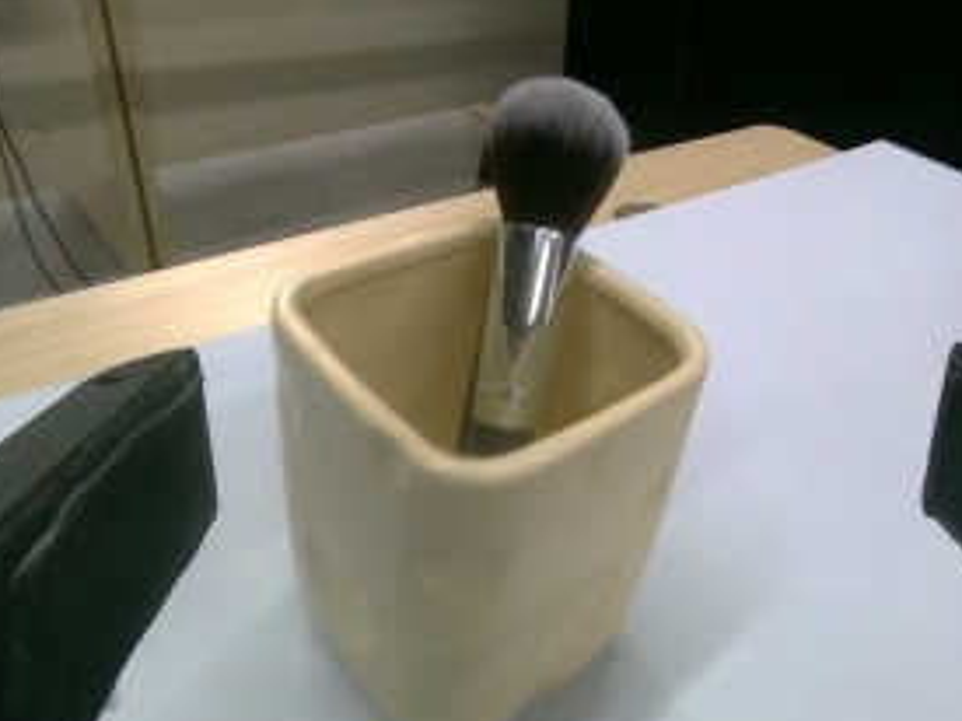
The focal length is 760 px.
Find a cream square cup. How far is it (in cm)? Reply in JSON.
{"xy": [470, 558], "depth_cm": 14.6}
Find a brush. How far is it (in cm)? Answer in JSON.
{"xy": [557, 134], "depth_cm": 18.1}
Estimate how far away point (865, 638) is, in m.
0.238
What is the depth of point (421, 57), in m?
1.628
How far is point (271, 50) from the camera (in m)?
1.407
